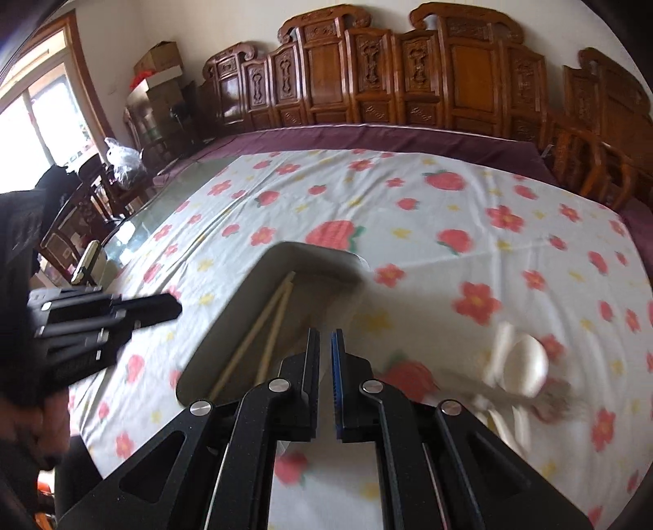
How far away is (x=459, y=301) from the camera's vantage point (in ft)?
0.819

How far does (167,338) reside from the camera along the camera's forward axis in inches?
11.60

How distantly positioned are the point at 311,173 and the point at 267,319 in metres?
0.347

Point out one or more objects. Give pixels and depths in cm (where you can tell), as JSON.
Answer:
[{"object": "tray", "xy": [229, 322], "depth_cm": 24.7}, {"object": "chopsticks", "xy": [246, 342], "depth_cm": 26.4}, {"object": "fork", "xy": [547, 398]}]

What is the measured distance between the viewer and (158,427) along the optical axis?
20.8cm

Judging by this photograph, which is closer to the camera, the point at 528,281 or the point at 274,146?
the point at 528,281

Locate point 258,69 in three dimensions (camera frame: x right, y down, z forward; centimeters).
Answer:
(-39.2, -121.5, 107.3)

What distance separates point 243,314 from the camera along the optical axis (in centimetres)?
26.5

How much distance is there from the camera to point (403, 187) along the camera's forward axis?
408mm

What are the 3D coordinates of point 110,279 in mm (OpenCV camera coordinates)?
(-511, 10, 439)

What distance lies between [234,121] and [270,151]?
0.734 m

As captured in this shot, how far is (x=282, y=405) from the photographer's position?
0.072 metres

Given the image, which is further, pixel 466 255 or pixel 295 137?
pixel 295 137

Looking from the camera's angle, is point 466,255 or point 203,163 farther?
point 203,163

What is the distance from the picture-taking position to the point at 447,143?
750 millimetres

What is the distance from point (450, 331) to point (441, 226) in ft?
0.549

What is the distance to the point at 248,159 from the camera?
66.5cm

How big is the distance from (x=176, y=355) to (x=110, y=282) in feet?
1.176
